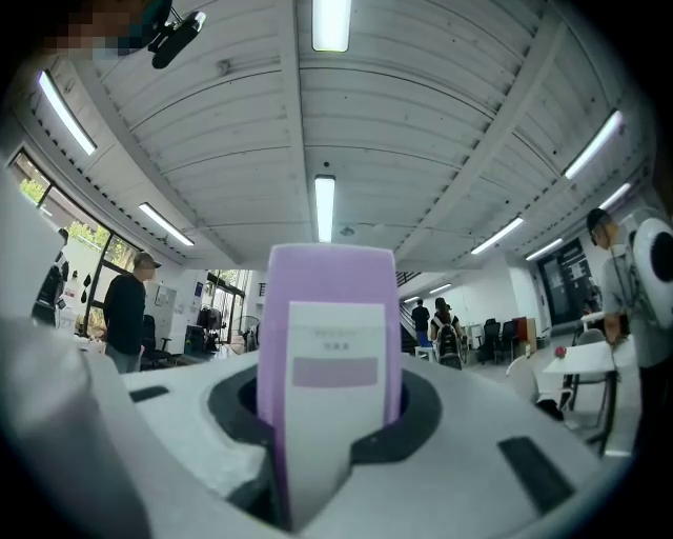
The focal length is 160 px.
Seen from the camera, the surface at (265, 234) lies further off than the surface at (394, 213) by about 53 cm.
Of the surface at (360, 153) and the surface at (472, 311), the camera is farther from the surface at (472, 311).
The segment joining the surface at (472, 311) and the surface at (425, 204) has a length of 379 cm.
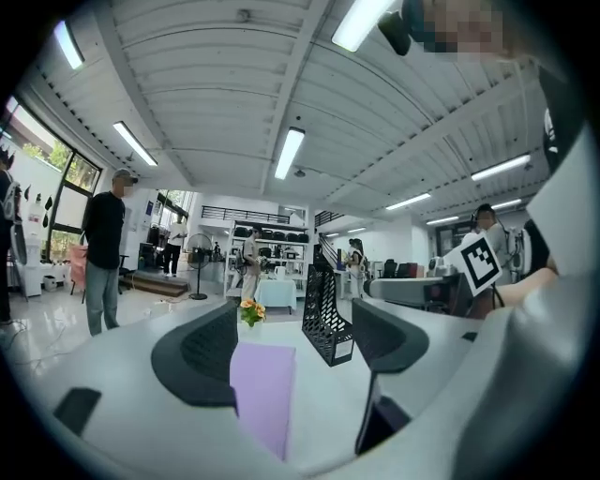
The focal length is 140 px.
Seen from the camera, the surface at (379, 195) lies further off than the surface at (232, 145) by about 140 cm.
Of the surface at (279, 176) and the surface at (350, 213), the camera is farther from the surface at (350, 213).
The segment joining the surface at (411, 285) and the surface at (350, 213) has a length of 459 cm.
